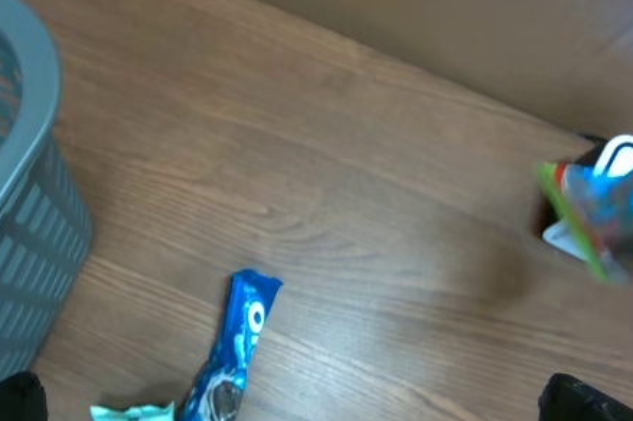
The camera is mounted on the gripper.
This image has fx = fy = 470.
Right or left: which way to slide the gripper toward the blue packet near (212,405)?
left
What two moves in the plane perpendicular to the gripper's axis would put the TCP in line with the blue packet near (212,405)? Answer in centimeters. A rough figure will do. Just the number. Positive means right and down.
(-7, 26)
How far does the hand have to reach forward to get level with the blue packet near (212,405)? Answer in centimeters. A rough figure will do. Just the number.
25
